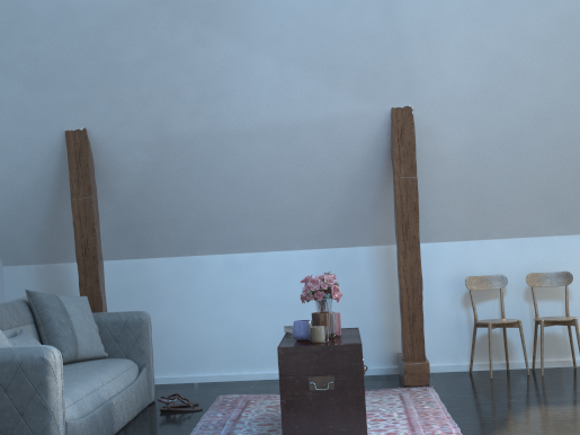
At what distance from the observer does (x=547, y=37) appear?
6353mm

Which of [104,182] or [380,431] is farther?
[104,182]

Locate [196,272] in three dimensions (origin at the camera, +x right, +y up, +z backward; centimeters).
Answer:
(-71, -41, -751)

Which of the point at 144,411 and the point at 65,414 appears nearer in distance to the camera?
the point at 65,414

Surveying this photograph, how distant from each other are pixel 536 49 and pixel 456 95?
0.58m

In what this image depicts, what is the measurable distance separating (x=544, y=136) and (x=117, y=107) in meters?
2.88

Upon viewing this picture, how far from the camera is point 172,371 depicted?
7.50 meters

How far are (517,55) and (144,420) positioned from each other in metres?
3.26

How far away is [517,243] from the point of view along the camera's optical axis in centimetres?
740

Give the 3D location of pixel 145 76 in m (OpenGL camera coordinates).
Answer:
(-0.95, 0.93, -6.51)

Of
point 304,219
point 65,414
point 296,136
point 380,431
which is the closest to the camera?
point 65,414

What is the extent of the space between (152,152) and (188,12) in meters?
1.12

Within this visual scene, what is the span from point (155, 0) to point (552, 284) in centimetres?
345

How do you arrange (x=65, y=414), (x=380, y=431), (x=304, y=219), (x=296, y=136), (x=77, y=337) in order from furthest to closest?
(x=304, y=219), (x=296, y=136), (x=77, y=337), (x=380, y=431), (x=65, y=414)

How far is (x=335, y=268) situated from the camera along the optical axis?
746 centimetres

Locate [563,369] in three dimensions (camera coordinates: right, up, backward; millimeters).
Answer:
(1951, -1082, -7255)

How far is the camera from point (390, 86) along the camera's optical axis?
6.57 m

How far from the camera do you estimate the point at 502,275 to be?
7.32 metres

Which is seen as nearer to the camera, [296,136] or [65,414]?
[65,414]

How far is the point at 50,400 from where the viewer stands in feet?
14.2

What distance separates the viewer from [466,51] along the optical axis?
6411mm

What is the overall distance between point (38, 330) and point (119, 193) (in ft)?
4.50

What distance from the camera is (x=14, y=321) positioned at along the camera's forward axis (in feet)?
19.0
